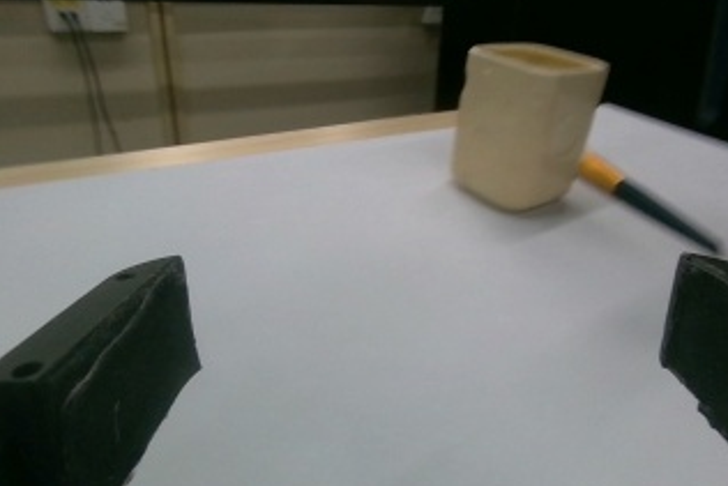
required jaw opening for the cup at pixel (x=526, y=127) = 10 cm
distance camera to the cup at pixel (x=526, y=127) = 35 cm
distance from camera to the blurred orange-and-dark stick at pixel (x=643, y=196) = 41 cm
distance from the cup at pixel (x=526, y=127) to the blurred orange-and-dark stick at pixel (x=643, y=196) = 14 cm
